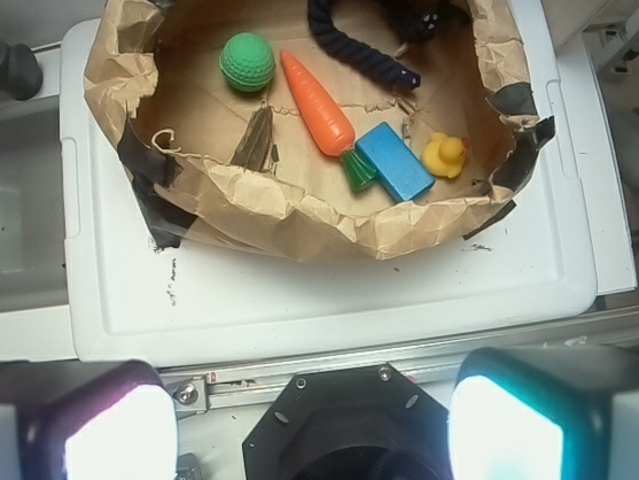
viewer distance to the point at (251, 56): 0.281 m
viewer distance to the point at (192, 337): 0.291 m
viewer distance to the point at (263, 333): 0.294 m
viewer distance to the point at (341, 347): 0.296 m
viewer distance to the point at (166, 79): 0.314 m
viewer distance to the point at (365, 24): 0.326 m
